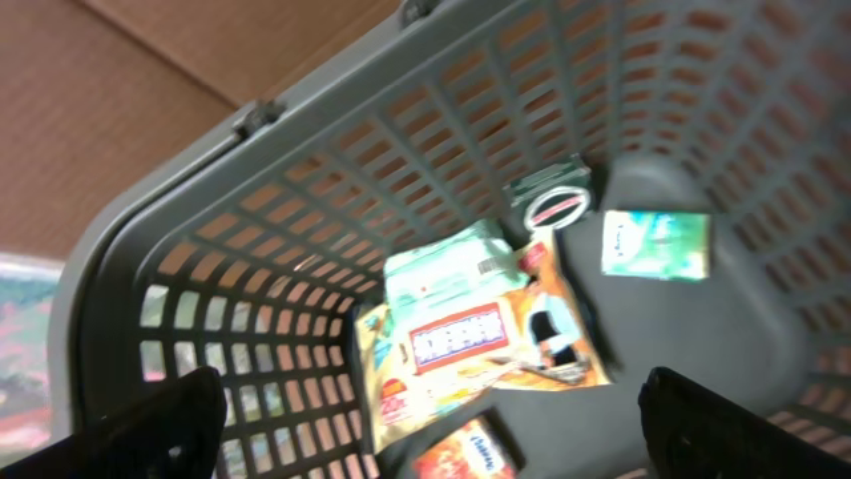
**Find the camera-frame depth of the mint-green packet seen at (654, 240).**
13.6 in, roughly.

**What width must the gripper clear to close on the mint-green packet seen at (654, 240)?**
2.1 in wide.

